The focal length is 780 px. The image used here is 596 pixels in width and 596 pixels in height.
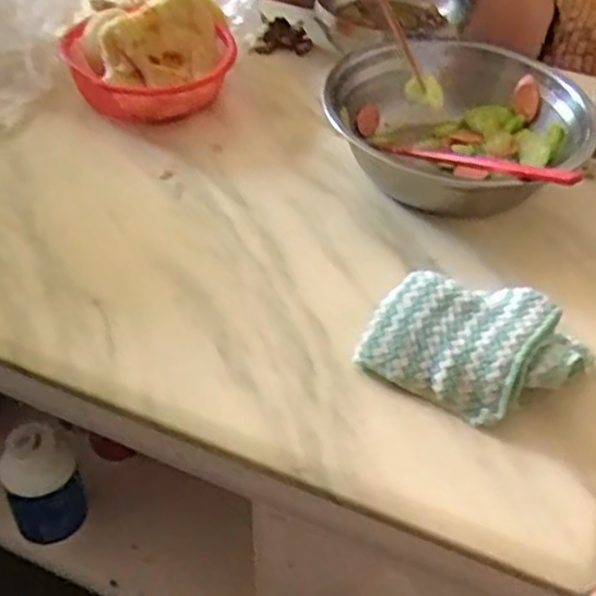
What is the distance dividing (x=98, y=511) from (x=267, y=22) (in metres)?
0.58

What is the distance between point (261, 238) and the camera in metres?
0.67

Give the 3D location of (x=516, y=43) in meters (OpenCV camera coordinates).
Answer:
(0.280, -0.326, 0.987)

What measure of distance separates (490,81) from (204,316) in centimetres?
38.3

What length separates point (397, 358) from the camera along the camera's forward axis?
55.4 cm

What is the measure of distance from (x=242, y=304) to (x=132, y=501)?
321mm

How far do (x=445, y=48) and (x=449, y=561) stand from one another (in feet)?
1.60

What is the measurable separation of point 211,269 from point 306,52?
394 millimetres

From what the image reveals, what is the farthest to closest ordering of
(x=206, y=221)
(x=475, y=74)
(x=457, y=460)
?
(x=475, y=74), (x=206, y=221), (x=457, y=460)

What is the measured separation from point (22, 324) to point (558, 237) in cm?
45.6

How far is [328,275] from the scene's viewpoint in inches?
25.49

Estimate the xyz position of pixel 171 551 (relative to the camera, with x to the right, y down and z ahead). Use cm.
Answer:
(-13.3, 26.7, 83.9)

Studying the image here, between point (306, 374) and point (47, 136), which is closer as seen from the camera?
point (306, 374)

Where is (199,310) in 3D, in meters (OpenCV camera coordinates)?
(-0.075, 0.009, 0.598)

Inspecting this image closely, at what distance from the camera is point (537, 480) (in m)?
0.51

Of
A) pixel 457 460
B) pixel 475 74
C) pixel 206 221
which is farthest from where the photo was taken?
pixel 475 74

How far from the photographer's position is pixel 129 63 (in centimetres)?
74.5

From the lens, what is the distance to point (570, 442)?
0.54 m

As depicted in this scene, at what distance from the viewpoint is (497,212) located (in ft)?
2.28

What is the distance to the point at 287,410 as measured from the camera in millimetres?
543

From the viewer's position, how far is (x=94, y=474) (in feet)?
2.62

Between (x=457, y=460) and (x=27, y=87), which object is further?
(x=27, y=87)

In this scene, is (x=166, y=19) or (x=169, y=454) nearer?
(x=169, y=454)
